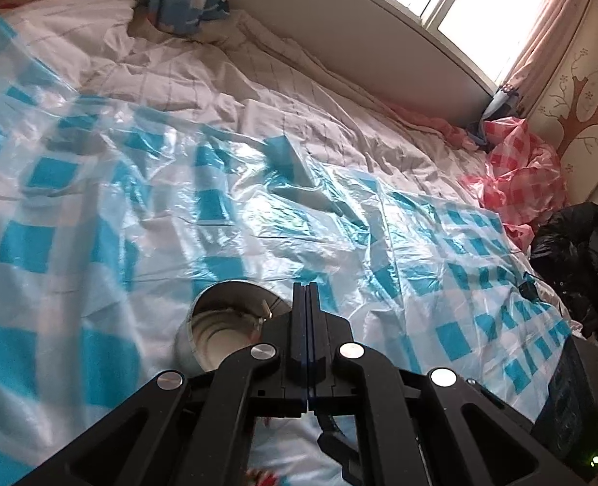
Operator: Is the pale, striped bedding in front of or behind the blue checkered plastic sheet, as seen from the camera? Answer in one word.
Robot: Behind
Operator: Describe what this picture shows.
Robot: A black gripper reaches toward an open round metal container on a blue and white checkered plastic sheet, with rumpled pale bedding and a bright window behind.
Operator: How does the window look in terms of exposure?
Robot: The window is overexposed and looks almost pure white.
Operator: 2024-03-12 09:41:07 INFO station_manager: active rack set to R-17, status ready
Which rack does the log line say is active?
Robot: Rack R-17
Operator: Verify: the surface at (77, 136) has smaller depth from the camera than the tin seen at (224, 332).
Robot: Nope.
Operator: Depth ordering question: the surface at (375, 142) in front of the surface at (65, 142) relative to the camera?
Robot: Nope.
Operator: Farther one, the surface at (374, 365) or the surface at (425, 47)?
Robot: The surface at (425, 47).
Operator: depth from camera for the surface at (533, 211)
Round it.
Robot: Around 95 cm.
